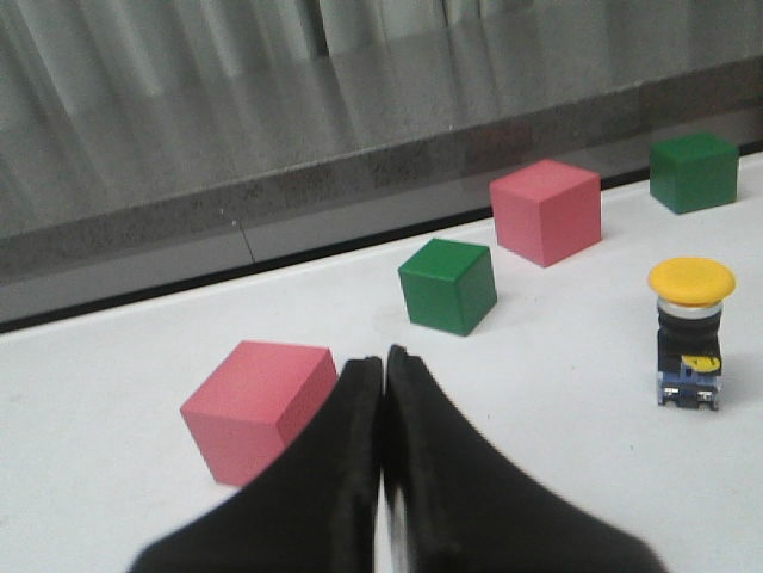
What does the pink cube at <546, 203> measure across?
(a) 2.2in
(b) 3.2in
(b) 3.2in
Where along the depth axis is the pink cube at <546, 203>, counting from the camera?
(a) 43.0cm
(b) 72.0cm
(a) 43.0cm
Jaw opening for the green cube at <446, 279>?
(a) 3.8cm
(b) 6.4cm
(b) 6.4cm
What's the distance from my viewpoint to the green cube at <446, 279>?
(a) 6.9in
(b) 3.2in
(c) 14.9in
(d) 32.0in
(c) 14.9in
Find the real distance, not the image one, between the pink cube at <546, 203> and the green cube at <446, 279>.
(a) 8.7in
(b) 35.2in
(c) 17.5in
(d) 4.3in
(d) 4.3in
